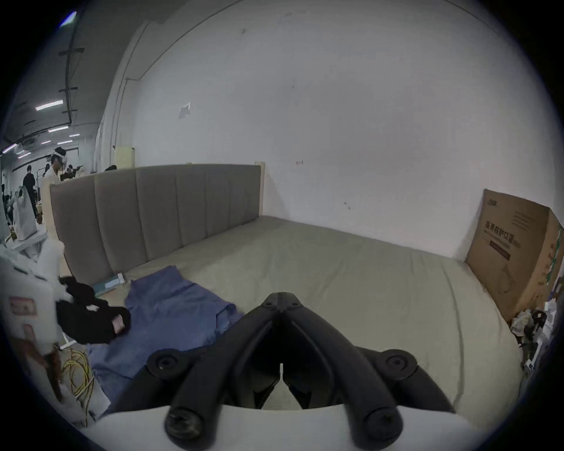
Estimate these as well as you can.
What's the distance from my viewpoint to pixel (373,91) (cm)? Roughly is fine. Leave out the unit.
66

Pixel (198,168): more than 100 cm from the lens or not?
No

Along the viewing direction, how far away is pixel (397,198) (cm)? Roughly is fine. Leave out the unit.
79

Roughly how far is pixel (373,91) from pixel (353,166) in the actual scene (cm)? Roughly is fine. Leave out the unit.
50

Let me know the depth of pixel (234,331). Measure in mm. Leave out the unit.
66

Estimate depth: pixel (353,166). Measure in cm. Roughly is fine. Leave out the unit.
86

